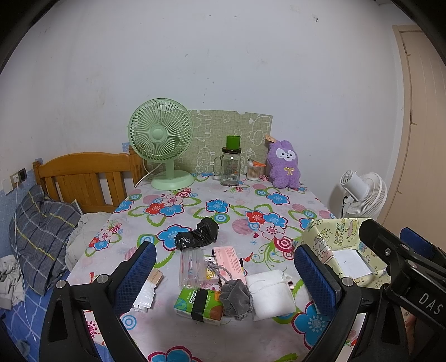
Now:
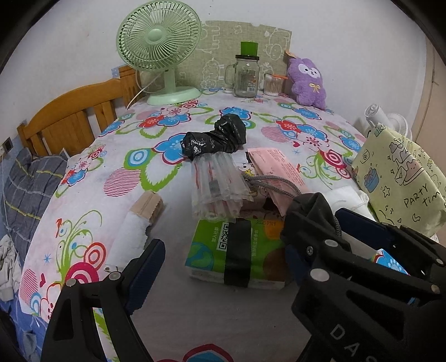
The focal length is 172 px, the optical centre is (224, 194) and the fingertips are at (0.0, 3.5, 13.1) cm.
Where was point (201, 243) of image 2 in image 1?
[182, 299]
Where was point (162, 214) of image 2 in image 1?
[162, 282]
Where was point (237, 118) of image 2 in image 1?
[212, 221]
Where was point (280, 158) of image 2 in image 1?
[231, 254]
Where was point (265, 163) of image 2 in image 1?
[220, 259]
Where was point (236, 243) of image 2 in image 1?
[199, 300]
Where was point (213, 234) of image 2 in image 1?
[188, 295]
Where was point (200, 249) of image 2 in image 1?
[181, 301]
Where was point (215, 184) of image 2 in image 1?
[191, 271]
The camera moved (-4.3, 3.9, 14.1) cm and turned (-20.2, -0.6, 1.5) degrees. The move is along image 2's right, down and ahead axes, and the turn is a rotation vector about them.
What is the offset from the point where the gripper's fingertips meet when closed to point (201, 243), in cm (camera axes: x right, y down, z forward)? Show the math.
Match in image 1: (182, 299)
Lens distortion: too large to triangulate
Estimated depth ≈ 11.8 cm
Right of the camera ≈ -1.7 cm
Down from the camera ≈ 3.5 cm
Offset = (right, down, depth) − fingertips = (-1.7, 3.5, 11.8) − (0.0, 3.5, 13.1) = (-1.7, 0.0, -1.3) cm
If I closed now, would that point be between the fingertips? yes
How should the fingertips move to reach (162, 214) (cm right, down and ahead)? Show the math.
Match in image 1: (162, 282)
Lens distortion: too large to triangulate
Estimated depth ≈ 16.5 cm
Right of the camera ≈ -6.3 cm
Down from the camera ≈ 2.0 cm
Offset = (right, down, depth) − fingertips = (-6.3, 2.0, 16.5) − (0.0, 3.5, 13.1) = (-6.3, -1.5, 3.4) cm
If I closed now, would that point be between the fingertips? no
